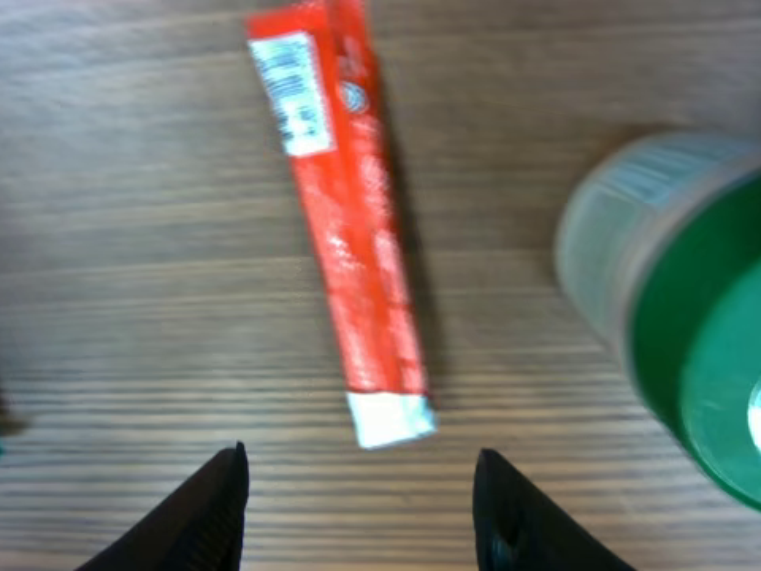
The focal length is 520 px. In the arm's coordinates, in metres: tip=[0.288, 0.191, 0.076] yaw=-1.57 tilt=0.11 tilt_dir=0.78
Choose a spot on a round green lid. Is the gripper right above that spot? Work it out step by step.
Round green lid: pixel (753, 308)
Going straight down, the gripper lands at: (379, 312)
Error right in the image ≈ 0.063 m
Error up in the image ≈ 0.034 m
Image right, in the arm's axes = (cos(yaw), sin(yaw)) = (cos(-1.57), sin(-1.57)) = (0.001, -1.000)
Image up, in the arm's axes = (-sin(yaw), cos(yaw)) = (1.000, 0.001)
Move = error right · image right + error up · image up = 0.063 · (0.001, -1.000) + 0.034 · (1.000, 0.001) = (0.034, -0.063) m
Goal = tip + move = (0.288, 0.191) + (0.034, -0.063) = (0.322, 0.128) m
Length of the move = √(0.034² + (-0.063)²) = 0.072 m
Lined up (within 0.02 m)? 0.072 ≥ 0.02, so no
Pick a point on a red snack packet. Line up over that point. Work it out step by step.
Red snack packet: pixel (309, 42)
Going straight down, the gripper lands at: (379, 312)
Error right in the image ≈ -0.021 m
Error up in the image ≈ 0.080 m
Image right, in the arm's axes = (cos(yaw), sin(yaw)) = (cos(-1.57), sin(-1.57)) = (0.001, -1.000)
Image up, in the arm's axes = (-sin(yaw), cos(yaw)) = (1.000, 0.001)
Move = error right · image right + error up · image up = -0.021 · (0.001, -1.000) + 0.080 · (1.000, 0.001) = (0.080, 0.021) m
Goal = tip + move = (0.288, 0.191) + (0.080, 0.021) = (0.368, 0.212) m
Length of the move = √(0.080² + 0.021²) = 0.083 m
Lined up before moving (within 0.02 m)? 0.083 ≥ 0.02, so no
